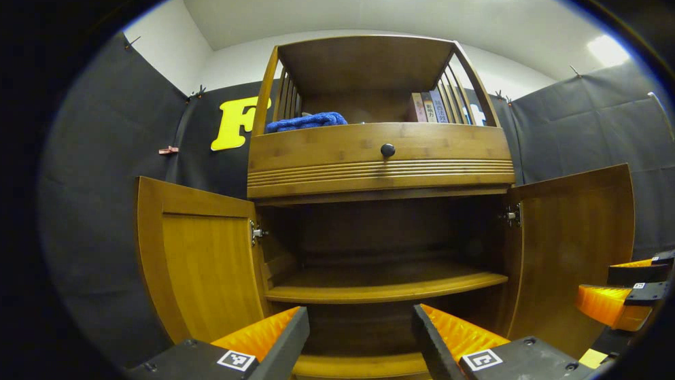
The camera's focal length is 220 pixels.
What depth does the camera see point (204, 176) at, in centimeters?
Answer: 86.1cm.
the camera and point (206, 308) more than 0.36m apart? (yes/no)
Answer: No.
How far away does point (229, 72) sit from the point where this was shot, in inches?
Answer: 42.1in.
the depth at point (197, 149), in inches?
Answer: 34.7in.
